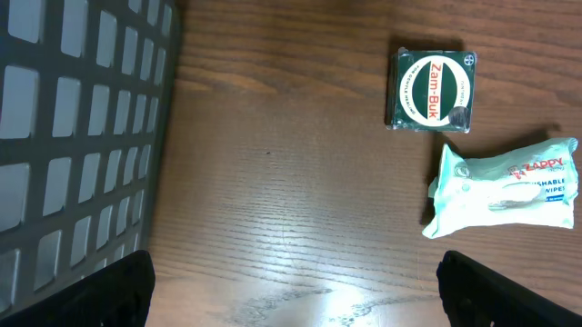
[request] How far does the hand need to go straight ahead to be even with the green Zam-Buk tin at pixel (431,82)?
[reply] That'd be 16.7 cm.
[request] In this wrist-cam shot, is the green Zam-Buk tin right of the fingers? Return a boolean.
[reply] true
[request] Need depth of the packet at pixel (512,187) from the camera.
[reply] 22.5 cm or so.
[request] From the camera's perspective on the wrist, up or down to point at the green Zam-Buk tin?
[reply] In the picture, up.
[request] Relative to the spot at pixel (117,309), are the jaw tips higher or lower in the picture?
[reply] In the picture, the jaw tips appear higher than the spot at pixel (117,309).
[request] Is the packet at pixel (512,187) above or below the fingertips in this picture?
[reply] In the picture, the packet at pixel (512,187) is above the fingertips.
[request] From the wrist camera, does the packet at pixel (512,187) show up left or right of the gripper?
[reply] Right, as far as I can tell.
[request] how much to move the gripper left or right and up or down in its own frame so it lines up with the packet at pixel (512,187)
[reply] Go 16.9 cm right and 4.3 cm down.
